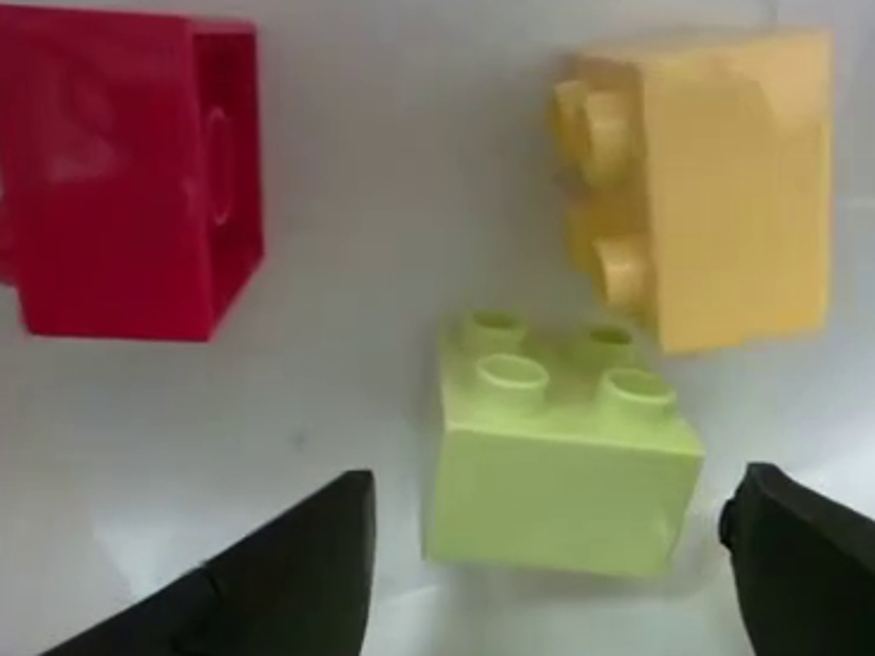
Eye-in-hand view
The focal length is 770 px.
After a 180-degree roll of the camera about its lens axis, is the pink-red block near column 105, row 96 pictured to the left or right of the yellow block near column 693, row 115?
right
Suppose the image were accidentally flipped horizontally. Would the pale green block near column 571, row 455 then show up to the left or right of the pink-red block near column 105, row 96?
left
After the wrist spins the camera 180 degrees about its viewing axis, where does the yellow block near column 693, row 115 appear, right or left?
left
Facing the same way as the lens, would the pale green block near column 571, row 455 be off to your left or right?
right
